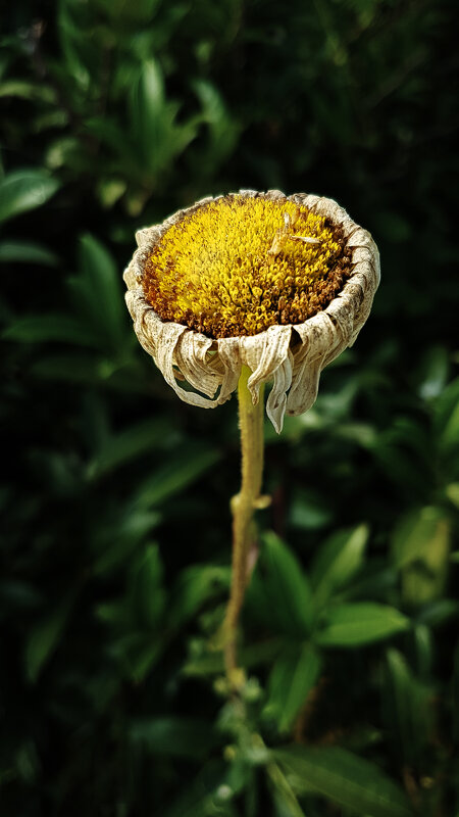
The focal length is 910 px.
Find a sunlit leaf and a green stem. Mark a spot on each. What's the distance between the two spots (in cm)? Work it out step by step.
Sunlit leaf: pixel (360, 624), depth ≈ 15.6 cm
Green stem: pixel (245, 516), depth ≈ 12.4 cm
Difference in the image plane ≈ 3.0 cm
Depth difference = 15.6 − 12.4 = 3.2 cm
Distance = √(difference in the image plane² + depth difference²) = √(3.0² + 3.2²) = 4.4 cm
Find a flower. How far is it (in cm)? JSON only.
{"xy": [252, 294], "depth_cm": 10.1}
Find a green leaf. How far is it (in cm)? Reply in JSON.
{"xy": [407, 709], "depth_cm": 16.7}
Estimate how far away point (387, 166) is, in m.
0.22
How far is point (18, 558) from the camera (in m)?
0.19
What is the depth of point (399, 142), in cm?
22.0
